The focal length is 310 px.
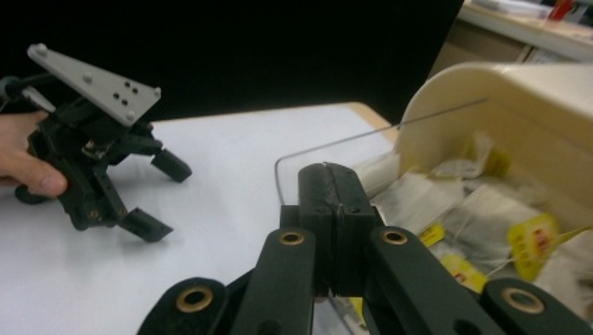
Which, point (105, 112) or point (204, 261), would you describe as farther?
point (204, 261)

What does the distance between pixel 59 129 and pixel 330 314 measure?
260 mm

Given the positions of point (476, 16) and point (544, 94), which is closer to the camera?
point (544, 94)

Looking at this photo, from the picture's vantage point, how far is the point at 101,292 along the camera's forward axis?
239mm

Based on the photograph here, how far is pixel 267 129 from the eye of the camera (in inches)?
18.26

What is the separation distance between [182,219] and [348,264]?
26.0 centimetres

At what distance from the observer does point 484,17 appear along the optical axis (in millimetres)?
1437

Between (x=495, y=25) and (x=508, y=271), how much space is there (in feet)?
5.45

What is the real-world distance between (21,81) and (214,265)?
0.22 meters

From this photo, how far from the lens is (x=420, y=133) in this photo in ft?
0.63

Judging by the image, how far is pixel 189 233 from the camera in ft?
0.97

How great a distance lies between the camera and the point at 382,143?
0.48 metres

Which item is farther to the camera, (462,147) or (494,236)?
(462,147)

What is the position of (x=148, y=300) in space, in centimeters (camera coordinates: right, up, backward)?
(-11.6, -10.6, -23.9)

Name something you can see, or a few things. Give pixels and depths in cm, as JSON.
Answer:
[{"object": "yellow tag", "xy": [534, 242], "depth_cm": 14.7}]

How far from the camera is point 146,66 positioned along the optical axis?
808 mm

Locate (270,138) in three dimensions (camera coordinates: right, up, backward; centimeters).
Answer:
(-3.7, 4.1, -44.5)

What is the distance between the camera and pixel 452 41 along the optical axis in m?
1.61
